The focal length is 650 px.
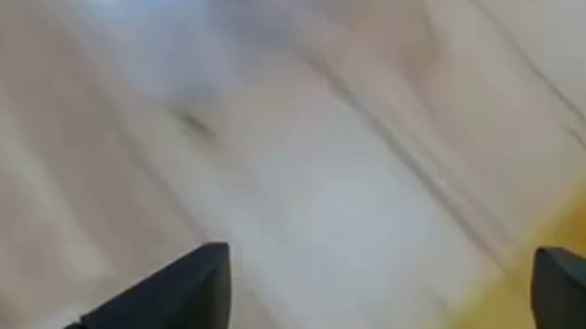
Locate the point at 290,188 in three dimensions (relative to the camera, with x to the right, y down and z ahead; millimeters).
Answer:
(-1, 9, 251)

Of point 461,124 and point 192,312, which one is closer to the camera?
point 192,312

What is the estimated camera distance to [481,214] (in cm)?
24.7

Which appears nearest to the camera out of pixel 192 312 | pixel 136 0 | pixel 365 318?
pixel 192 312

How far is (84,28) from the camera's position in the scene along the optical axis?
0.914ft

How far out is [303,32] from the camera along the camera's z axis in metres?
0.277

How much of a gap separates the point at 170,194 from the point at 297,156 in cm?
5.1

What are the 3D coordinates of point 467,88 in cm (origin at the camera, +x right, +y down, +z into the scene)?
(7.3, -3.1, 26.7)

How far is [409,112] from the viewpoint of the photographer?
0.863ft

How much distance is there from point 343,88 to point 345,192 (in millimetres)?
45

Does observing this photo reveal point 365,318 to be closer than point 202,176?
Yes

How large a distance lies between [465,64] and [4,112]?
18.9cm

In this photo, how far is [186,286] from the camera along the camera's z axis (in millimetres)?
88

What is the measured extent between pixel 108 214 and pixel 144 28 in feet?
0.248

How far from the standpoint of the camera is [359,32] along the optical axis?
277mm

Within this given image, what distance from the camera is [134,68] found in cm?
27.1

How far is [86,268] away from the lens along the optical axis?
0.788 feet

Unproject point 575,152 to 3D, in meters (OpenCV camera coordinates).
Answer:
(0.114, -0.005, 0.256)

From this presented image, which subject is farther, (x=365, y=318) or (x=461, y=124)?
(x=461, y=124)

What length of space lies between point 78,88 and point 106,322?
0.208 m

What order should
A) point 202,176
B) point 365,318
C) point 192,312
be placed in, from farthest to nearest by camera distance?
point 202,176 > point 365,318 > point 192,312

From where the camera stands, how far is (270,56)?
27.3 cm

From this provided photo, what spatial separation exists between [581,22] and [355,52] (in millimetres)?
101
